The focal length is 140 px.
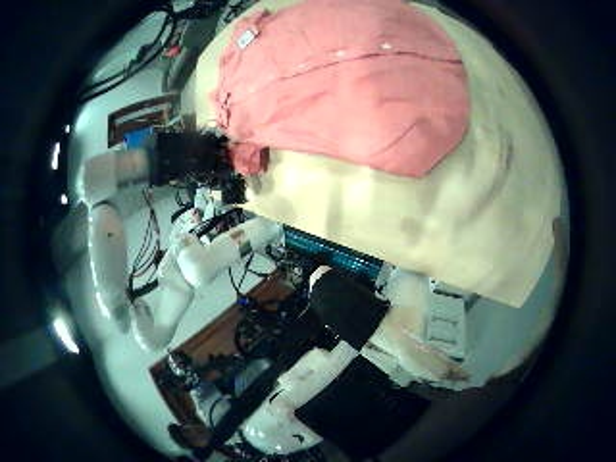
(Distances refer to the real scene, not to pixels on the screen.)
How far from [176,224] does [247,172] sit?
180.7 cm

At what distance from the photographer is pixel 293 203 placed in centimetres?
34.9

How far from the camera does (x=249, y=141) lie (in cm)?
26.7

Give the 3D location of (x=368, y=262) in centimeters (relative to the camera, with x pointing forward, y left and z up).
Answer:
(34.3, -16.8, -9.1)

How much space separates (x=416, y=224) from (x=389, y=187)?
0.252 ft

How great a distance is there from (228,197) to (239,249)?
0.518 feet

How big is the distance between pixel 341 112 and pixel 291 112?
99 millimetres

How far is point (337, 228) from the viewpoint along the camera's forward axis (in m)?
0.30

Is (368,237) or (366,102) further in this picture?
(368,237)

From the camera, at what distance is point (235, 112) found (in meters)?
0.32

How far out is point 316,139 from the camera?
0.22 m

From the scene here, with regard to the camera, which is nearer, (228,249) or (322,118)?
(322,118)

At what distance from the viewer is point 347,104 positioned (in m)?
0.17

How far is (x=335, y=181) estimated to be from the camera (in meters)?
0.26

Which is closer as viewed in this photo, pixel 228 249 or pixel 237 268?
pixel 228 249

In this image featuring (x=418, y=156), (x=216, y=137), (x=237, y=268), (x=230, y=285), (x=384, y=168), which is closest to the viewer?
(x=418, y=156)

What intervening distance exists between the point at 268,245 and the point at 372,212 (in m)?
0.41

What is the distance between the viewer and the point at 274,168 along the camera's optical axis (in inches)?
13.29

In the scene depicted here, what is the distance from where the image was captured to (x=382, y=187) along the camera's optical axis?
0.21 m

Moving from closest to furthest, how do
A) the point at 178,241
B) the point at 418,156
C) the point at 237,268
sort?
the point at 418,156, the point at 178,241, the point at 237,268

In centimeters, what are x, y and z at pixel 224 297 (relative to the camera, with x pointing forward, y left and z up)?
(143.3, 89.9, -80.8)

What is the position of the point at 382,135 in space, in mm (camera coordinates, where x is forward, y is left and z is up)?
(162, -109, 125)

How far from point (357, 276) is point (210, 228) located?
20.96 inches
